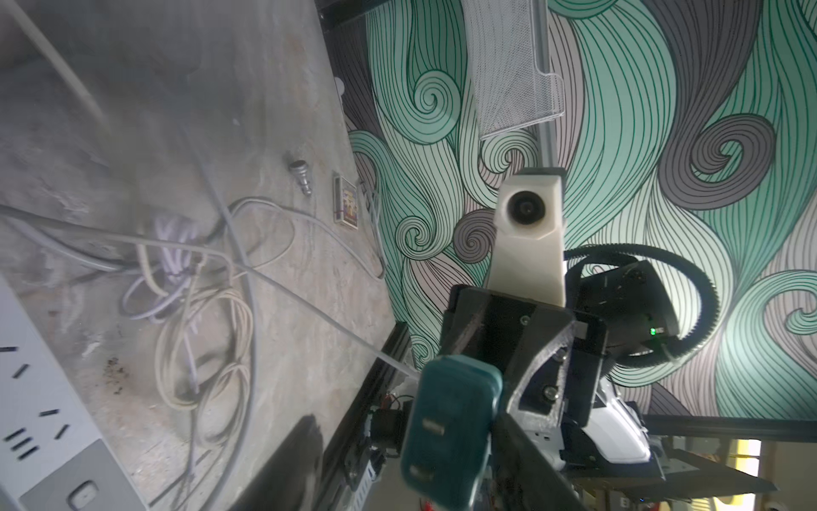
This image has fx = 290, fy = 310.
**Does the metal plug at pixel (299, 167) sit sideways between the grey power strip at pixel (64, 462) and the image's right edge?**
yes

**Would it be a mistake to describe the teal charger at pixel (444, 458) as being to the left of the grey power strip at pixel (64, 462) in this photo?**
yes

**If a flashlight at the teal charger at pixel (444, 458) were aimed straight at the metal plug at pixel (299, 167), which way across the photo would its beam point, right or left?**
left

